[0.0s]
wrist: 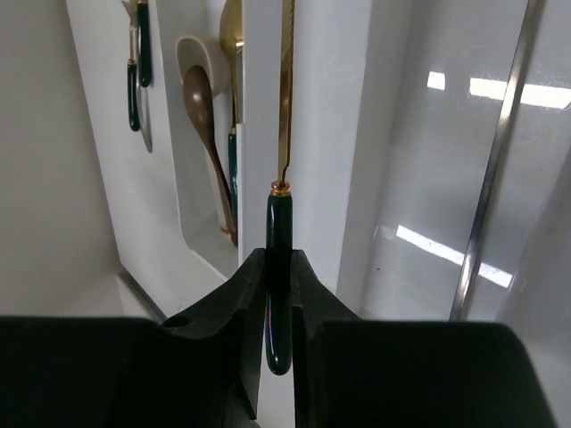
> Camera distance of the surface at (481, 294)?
6.8 in
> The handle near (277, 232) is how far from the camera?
5.4 in
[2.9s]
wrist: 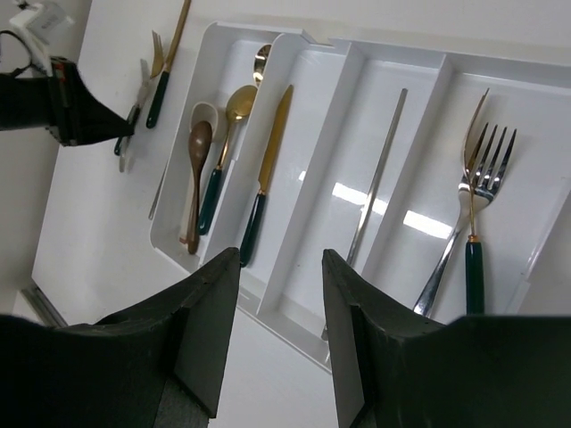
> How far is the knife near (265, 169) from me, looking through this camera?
14.6 in
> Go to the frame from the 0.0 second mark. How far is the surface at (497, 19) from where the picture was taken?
5.4 in
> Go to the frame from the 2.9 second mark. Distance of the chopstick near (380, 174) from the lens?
12.0 in
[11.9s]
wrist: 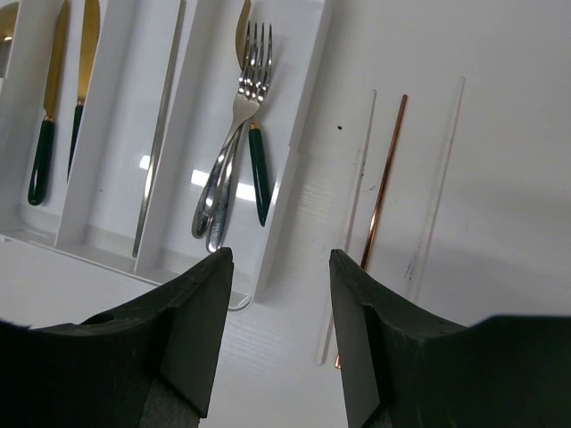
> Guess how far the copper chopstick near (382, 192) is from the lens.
11.1 in
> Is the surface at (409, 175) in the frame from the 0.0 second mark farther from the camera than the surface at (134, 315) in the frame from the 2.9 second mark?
yes
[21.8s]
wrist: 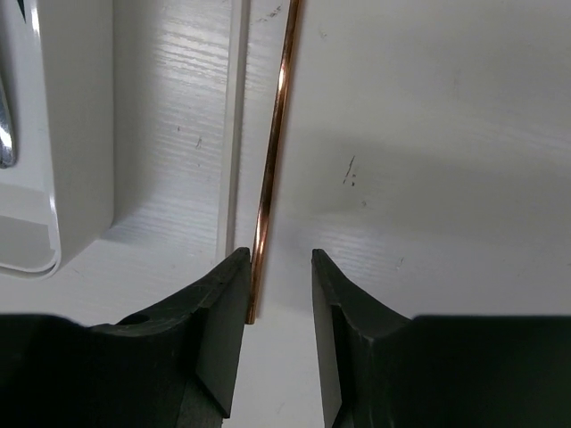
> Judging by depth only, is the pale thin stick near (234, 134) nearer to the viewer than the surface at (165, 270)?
yes
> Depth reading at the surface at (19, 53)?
5.7 in
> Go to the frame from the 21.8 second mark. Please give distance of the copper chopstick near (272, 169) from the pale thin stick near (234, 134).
0.9 in
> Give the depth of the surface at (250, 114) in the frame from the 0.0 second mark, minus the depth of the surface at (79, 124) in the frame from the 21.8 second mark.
3.2 in
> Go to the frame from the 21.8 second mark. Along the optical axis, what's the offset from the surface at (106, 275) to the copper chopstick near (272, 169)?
-1.3 in
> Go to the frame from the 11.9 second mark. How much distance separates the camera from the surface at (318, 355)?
11.7 in
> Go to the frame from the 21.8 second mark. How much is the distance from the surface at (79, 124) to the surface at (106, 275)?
3.7 in
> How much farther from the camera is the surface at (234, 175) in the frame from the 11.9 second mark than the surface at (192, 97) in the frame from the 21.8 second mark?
5.8 in
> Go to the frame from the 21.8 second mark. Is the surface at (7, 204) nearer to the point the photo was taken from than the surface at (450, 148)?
no
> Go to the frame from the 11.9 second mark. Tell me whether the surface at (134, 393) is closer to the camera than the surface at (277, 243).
yes
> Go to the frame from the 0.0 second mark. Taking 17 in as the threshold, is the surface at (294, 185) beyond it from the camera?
no
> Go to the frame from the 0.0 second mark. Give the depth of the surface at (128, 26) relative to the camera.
15.2 in
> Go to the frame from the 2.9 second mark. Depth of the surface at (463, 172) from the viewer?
10.4 in
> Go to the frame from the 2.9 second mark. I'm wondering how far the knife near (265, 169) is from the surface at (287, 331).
6.4 in
